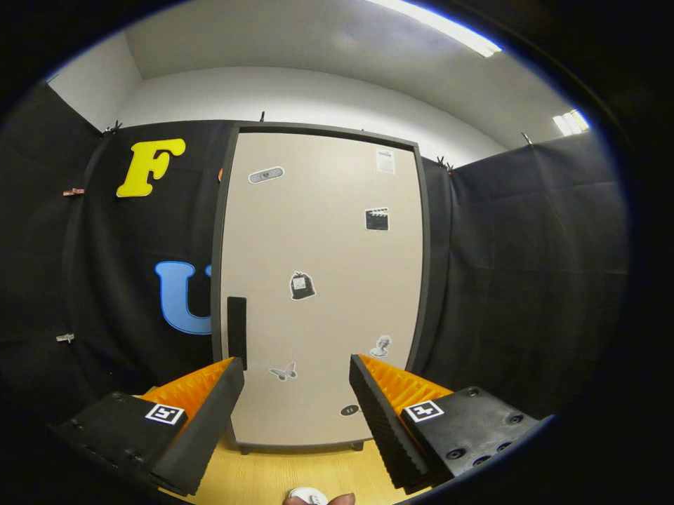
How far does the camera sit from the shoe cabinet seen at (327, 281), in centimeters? It's roughly 36.1 centimeters from the lens.
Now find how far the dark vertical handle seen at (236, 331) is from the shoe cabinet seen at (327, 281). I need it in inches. About 6.7 inches, straight-line.
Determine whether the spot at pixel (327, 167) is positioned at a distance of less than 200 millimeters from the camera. No.
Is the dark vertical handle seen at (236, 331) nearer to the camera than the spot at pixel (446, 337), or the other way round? The dark vertical handle seen at (236, 331).
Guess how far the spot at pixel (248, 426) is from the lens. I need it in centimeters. Somewhere near 31.1 centimeters.
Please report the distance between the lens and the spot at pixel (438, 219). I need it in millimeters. The spot at pixel (438, 219) sits about 1178 millimeters away.
